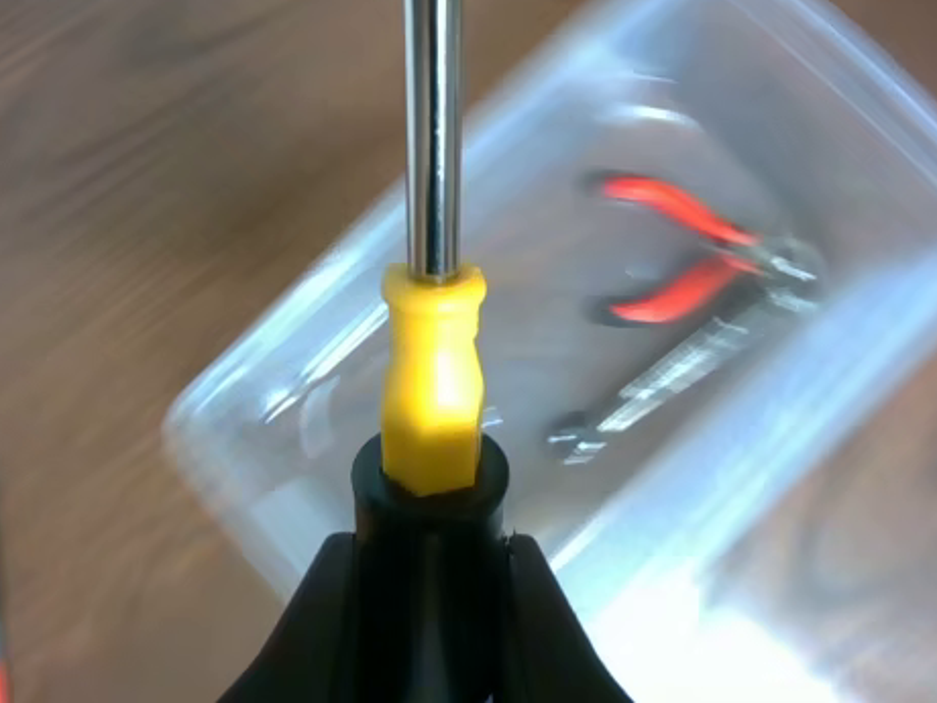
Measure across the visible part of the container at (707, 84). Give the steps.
Physical size ~ 26.5 cm
Edges: (501, 91), (835, 442)
Size in pixels = sqrt((835 - 501)**2 + (442 - 91)**2) = 485 px
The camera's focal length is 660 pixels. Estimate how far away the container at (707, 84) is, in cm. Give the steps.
Distance = focal length * physical size / size in pixels = 660 * 26.5 / 485 = 36.1 cm
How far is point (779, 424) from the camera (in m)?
0.352
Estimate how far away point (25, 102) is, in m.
0.385
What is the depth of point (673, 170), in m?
0.369
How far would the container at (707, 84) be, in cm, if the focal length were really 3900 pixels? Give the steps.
Distance = focal length * physical size / size in pixels = 3900 * 26.5 / 485 = 213.1 cm
